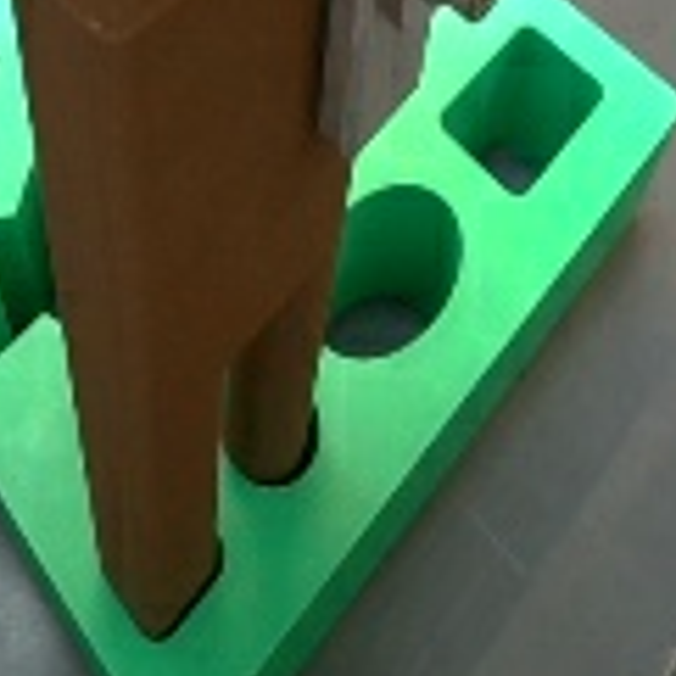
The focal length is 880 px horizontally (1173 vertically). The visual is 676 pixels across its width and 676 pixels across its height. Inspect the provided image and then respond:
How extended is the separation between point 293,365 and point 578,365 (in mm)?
151

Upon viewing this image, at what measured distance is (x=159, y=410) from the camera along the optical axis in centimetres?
15.3

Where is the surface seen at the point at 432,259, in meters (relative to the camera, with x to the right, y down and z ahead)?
(0.031, -0.020, 0.298)

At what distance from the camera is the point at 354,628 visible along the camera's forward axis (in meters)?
0.278

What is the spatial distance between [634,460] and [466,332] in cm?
8.3

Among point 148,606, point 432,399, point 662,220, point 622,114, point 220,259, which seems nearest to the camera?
point 220,259

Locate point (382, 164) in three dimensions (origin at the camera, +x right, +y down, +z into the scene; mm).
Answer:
(14, -42, 284)

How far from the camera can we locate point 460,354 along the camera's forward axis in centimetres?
25.9

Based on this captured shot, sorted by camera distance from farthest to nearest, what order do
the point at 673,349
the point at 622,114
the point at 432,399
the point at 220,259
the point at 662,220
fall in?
the point at 662,220, the point at 673,349, the point at 622,114, the point at 432,399, the point at 220,259

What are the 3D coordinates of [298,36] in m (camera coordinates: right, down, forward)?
(-0.006, -0.033, 0.126)

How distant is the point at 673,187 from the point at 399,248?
0.408 ft

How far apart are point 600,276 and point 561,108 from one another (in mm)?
49

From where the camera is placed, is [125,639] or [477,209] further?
[477,209]

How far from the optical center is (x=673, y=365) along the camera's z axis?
324 millimetres

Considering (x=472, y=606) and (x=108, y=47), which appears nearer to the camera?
(x=108, y=47)

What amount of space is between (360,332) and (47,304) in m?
0.110

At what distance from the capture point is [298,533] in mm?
235

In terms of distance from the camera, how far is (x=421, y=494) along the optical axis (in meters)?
0.282

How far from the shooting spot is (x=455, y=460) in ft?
0.976

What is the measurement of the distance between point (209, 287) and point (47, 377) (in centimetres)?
11.7

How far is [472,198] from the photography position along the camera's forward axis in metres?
0.281

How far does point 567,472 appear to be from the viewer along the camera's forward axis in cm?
30.5

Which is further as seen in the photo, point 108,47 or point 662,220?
point 662,220
